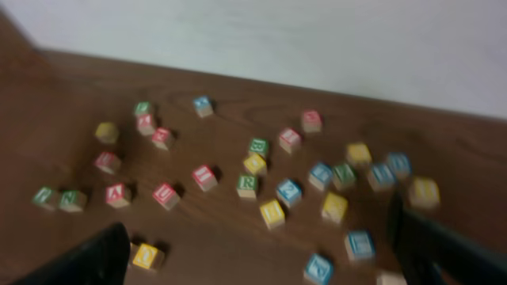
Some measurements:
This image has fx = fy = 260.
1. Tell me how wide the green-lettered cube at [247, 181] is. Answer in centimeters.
3.3 cm.
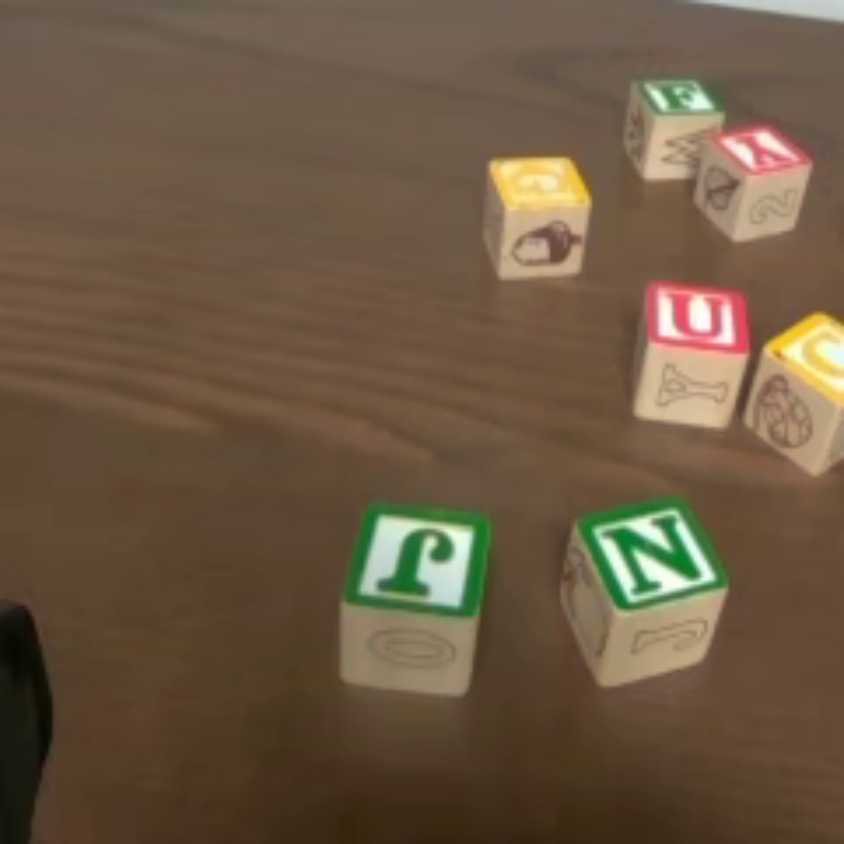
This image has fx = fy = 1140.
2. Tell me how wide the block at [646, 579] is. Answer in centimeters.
4.1 cm.
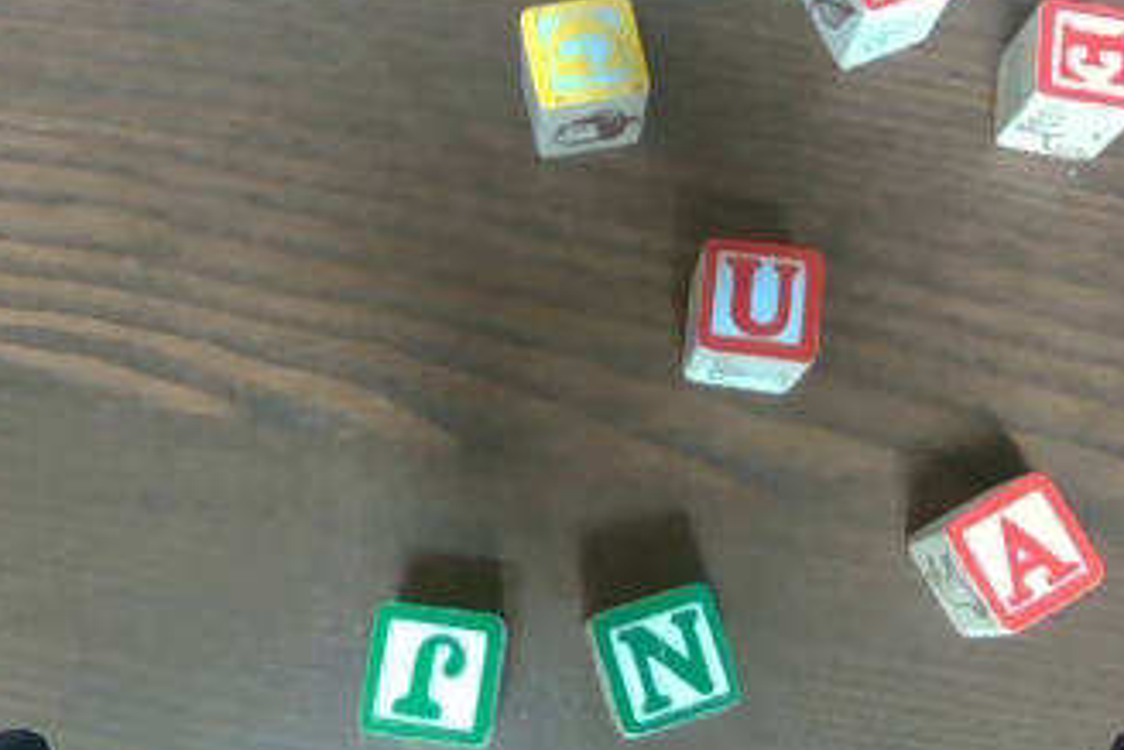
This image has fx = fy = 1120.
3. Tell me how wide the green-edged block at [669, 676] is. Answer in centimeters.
3.1 cm.
